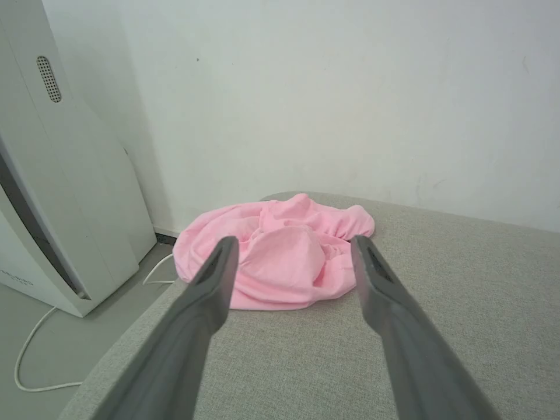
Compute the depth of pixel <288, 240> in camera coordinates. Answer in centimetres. Around 30.6 cm.
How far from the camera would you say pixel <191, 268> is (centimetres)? Around 34.9 cm.
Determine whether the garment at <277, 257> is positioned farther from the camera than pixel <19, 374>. No.
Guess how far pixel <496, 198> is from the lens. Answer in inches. Around 21.2 in.
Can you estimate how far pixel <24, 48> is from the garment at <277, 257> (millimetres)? Around 615 mm.
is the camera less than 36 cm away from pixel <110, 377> Yes.
